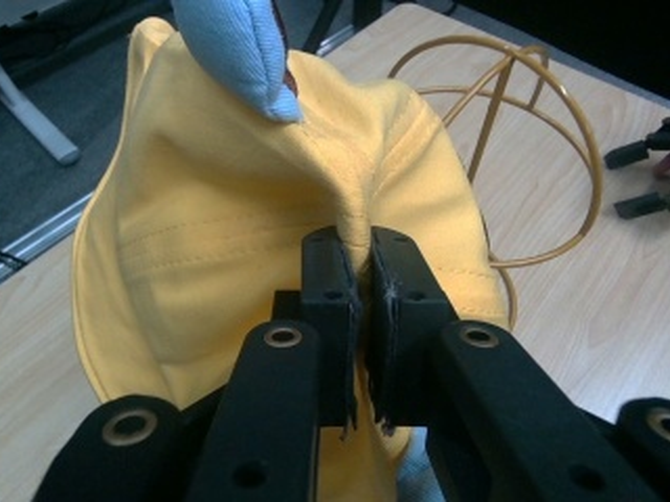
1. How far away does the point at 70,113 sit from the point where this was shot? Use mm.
1522 mm
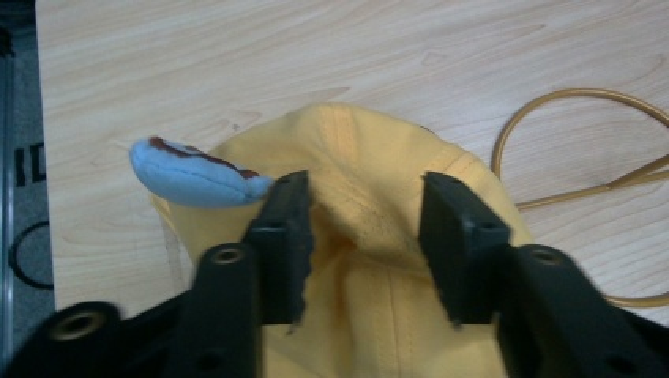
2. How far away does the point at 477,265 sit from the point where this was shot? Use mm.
75 mm
